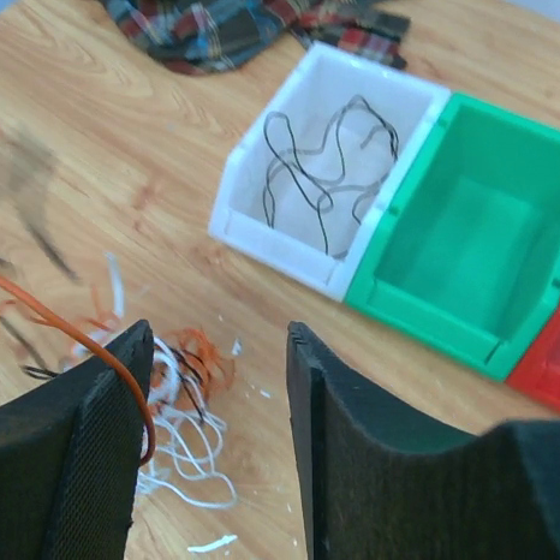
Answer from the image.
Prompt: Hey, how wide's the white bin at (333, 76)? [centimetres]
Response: I'd put it at 11.9 cm.

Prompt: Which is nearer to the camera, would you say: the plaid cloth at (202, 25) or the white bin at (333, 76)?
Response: Should be the white bin.

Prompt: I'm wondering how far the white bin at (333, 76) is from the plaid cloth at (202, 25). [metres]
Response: Roughly 0.177 m in a straight line.

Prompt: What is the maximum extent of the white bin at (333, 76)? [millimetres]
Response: 186 mm end to end.

